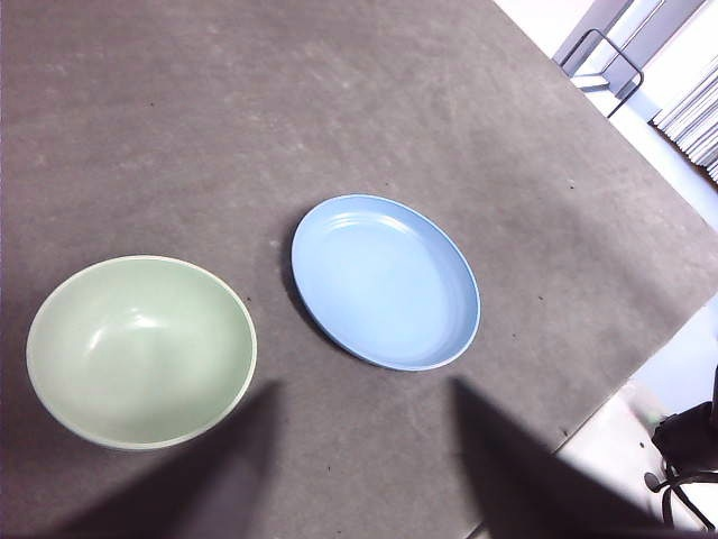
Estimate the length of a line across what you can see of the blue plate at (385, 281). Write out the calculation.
True size ≈ 19.8 cm
Opposite edges: (312, 209), (458, 355)
Size in the image = √((458 - 312)² + (355 - 209)²) = 206 px
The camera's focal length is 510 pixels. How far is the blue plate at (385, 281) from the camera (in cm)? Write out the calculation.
Distance = focal length × true size / size in the image = 510 × 19.8 / 206 = 49.0 cm
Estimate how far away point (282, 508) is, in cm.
35.9
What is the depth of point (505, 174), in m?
0.727
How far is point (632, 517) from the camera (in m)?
0.069
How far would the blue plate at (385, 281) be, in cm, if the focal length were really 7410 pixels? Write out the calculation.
Distance = focal length × true size / size in the image = 7410 × 19.8 / 206 = 712.2 cm
